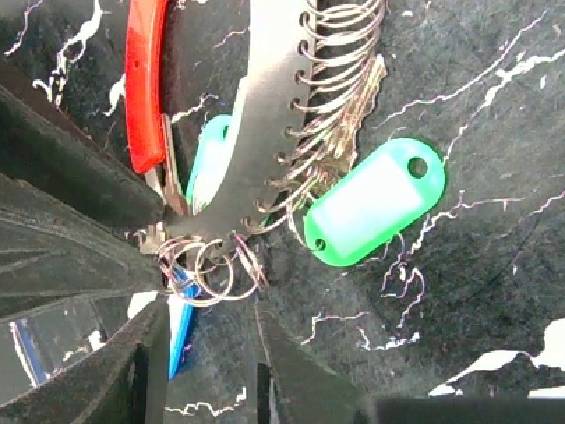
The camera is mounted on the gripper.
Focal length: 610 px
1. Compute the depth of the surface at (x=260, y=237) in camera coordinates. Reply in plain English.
In camera coordinates, the surface at (x=260, y=237) has a depth of 21 cm.
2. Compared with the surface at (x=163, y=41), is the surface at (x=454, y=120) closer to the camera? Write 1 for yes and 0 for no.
1
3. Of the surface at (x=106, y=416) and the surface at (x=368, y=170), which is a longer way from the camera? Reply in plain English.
Depth comparison of the surface at (x=106, y=416) and the surface at (x=368, y=170): the farther is the surface at (x=368, y=170).
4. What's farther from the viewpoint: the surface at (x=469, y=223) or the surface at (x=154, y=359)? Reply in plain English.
Of the two, the surface at (x=469, y=223) and the surface at (x=154, y=359), the farther is the surface at (x=469, y=223).
